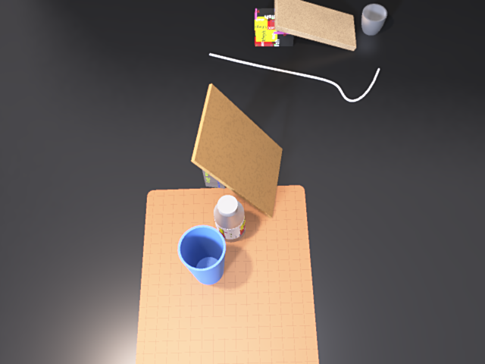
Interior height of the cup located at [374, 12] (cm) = 4.1
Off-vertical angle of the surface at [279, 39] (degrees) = 0
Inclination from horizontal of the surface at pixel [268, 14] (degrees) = 0
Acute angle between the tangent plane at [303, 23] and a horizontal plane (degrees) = 21
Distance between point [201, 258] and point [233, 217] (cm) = 10.3
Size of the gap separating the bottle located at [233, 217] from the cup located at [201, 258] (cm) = 2.4
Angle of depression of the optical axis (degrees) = 63
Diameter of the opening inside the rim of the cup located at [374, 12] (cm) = 4.1
